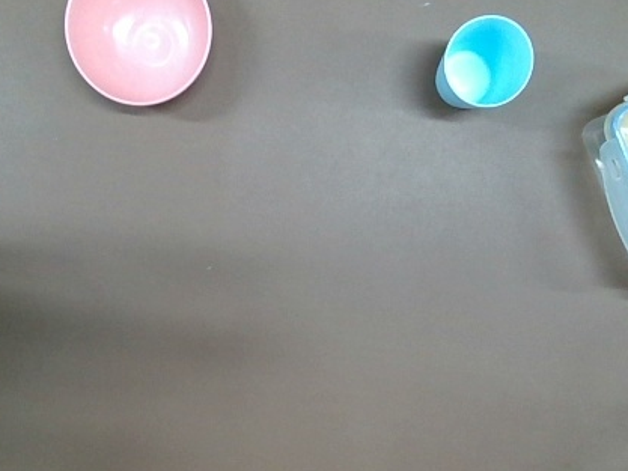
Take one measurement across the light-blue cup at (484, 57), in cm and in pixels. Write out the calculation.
Physical size: about 8.1 cm
Opposite edges: (484, 15), (484, 107)
Size in the image = 107 - 15 = 92 px
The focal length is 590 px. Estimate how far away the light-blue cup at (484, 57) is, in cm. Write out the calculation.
Depth = focal length * physical size / size in the image = 590 * 8.1 / 92 = 51.9 cm
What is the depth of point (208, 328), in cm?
62.3
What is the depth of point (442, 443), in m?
0.641
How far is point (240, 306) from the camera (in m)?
0.618
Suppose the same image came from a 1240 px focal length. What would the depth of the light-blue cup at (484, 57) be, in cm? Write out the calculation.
Depth = focal length * physical size / size in the image = 1240 * 8.1 / 92 = 109.2 cm
